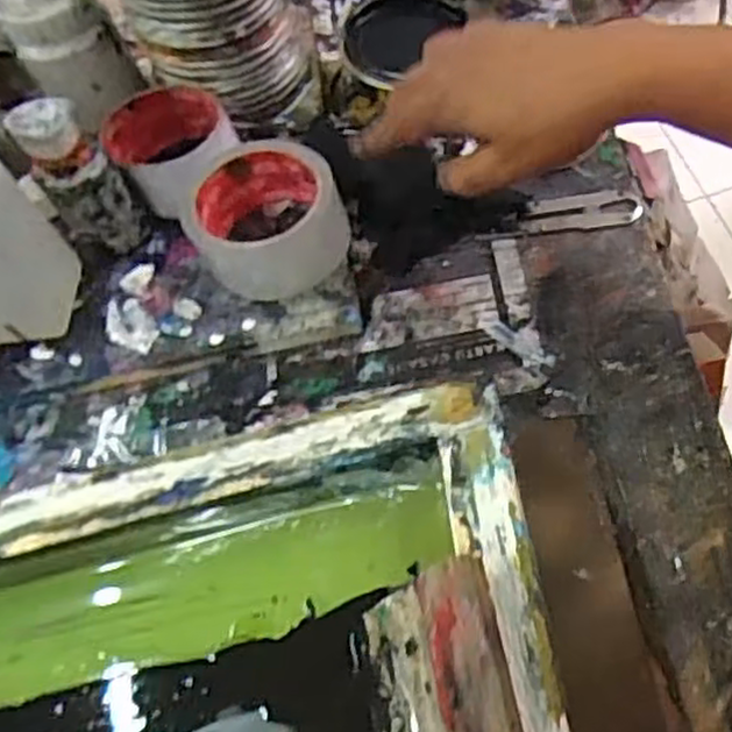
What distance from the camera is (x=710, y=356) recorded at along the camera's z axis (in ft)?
1.919

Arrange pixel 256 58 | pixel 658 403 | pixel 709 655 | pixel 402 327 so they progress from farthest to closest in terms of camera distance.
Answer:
pixel 256 58 → pixel 402 327 → pixel 658 403 → pixel 709 655

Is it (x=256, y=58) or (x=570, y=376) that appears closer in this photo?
(x=570, y=376)

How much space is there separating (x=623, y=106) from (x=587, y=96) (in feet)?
0.067

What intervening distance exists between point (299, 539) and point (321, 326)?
0.150 metres

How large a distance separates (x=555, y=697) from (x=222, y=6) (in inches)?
18.37

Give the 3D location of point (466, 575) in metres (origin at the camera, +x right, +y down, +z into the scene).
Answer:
(0.045, 0.088, 0.351)

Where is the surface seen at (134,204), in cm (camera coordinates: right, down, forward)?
(-14.2, -10.7, 59.3)

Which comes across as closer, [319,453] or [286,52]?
[319,453]

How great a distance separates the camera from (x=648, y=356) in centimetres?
49.8

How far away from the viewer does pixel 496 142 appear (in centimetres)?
43.1

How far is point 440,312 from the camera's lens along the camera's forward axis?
552 mm

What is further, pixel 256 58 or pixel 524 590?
pixel 256 58

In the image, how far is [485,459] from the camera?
0.403 meters

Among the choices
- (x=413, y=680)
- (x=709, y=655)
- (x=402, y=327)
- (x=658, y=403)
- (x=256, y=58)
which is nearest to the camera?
(x=413, y=680)

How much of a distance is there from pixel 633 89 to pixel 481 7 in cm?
35.8

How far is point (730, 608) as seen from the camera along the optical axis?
416mm

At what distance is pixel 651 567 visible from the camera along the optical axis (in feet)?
1.441

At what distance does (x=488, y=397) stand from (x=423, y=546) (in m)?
0.083

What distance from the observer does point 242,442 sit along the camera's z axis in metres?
0.447

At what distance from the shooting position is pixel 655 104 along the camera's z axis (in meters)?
0.402

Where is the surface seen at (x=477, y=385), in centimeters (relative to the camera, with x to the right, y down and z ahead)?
(6.0, 1.0, 42.5)

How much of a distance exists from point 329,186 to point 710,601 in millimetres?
347
